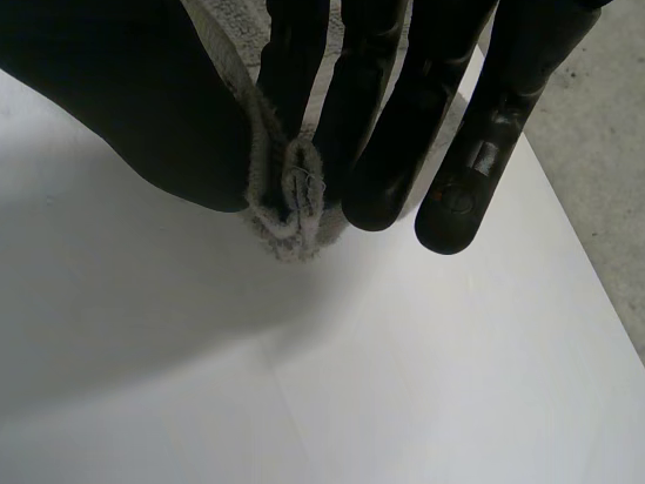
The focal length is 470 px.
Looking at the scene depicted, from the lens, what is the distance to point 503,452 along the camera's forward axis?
9.76 inches

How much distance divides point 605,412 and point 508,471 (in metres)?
0.20

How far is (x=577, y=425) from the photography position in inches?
13.20

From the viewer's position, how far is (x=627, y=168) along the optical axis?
0.55 m

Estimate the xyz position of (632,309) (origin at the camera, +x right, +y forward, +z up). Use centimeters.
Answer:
(37.5, 56.9, -8.2)

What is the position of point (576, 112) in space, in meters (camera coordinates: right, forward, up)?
(0.310, 0.572, 0.159)

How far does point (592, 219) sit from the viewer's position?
0.58 m

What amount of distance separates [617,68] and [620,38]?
0.03m

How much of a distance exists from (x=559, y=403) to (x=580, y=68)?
42.5 centimetres

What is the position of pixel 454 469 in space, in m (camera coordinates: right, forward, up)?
(0.060, 0.213, -0.104)

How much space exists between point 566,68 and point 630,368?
1.171ft

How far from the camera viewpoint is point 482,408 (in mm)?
250

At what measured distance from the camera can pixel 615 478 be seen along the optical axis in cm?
34.9

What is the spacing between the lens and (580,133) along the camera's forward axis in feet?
1.88

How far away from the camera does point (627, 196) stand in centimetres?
55.4

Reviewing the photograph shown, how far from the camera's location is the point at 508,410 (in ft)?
0.88

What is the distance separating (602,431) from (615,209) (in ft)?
0.99

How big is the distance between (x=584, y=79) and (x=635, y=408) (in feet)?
1.22
